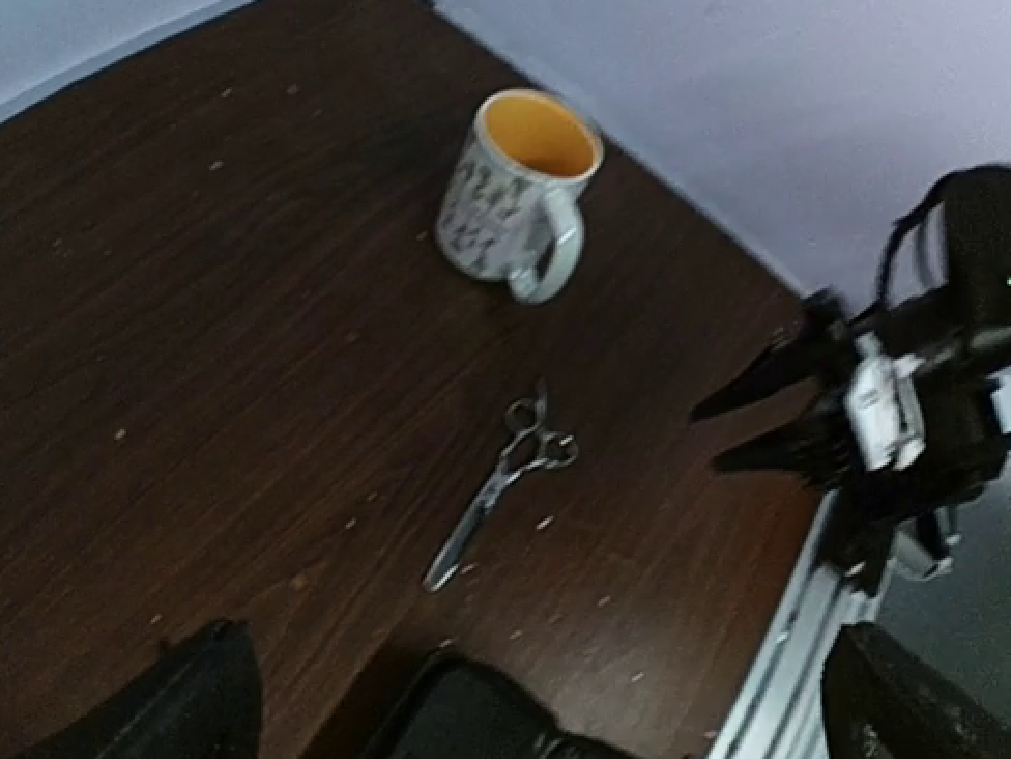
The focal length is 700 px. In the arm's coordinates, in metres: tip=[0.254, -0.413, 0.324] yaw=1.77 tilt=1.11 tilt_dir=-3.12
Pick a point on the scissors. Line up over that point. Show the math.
Scissors: at (552, 446)
Going straight down, the gripper lands at: (345, 729)
Error right in the picture ≈ 0.117 m
Error up in the picture ≈ 0.198 m
Picture right, in the arm's axes = (cos(yaw), sin(yaw)) = (cos(1.77), sin(1.77)) = (-0.198, 0.980)
Picture up, in the arm's axes = (-sin(yaw), cos(yaw)) = (-0.980, -0.198)
Move = error right * picture right + error up * picture up = 0.117 * (-0.198, 0.980) + 0.198 * (-0.980, -0.198) = (-0.217, 0.075) m
New position = tip + move = (0.254, -0.413) + (-0.217, 0.075) = (0.037, -0.338) m
Length of the move = sqrt((-0.217)^2 + 0.075^2) = 0.230 m
Lined up before the move (within 0.02 m)? 0.230 >= 0.02, so no
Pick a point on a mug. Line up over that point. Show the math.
Mug: at (556, 146)
Going straight down, the gripper lands at: (345, 729)
Error right in the picture ≈ 0.082 m
Error up in the picture ≈ 0.379 m
Picture right, in the arm's axes = (cos(yaw), sin(yaw)) = (cos(1.77), sin(1.77)) = (-0.198, 0.980)
Picture up, in the arm's axes = (-sin(yaw), cos(yaw)) = (-0.980, -0.198)
Move = error right * picture right + error up * picture up = 0.082 * (-0.198, 0.980) + 0.379 * (-0.980, -0.198) = (-0.388, 0.005) m
New position = tip + move = (0.254, -0.413) + (-0.388, 0.005) = (-0.134, -0.408) m
Length of the move = sqrt((-0.388)^2 + 0.005^2) = 0.388 m
Lined up before the move (within 0.02 m)? 0.388 >= 0.02, so no
